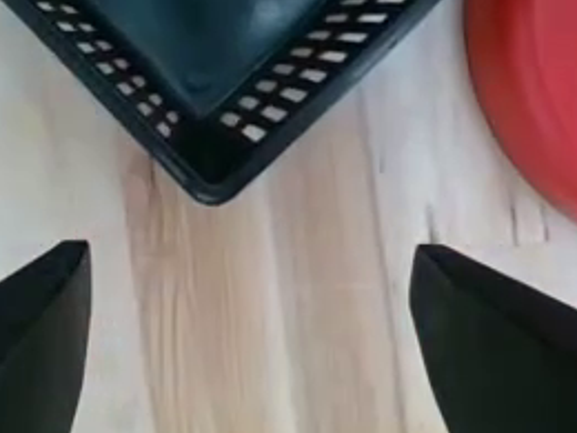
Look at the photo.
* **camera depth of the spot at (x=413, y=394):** 24.1 cm
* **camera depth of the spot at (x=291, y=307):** 23.0 cm
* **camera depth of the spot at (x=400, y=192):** 23.2 cm
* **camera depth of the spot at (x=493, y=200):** 23.8 cm
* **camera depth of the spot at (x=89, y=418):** 22.2 cm
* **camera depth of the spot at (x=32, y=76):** 20.6 cm
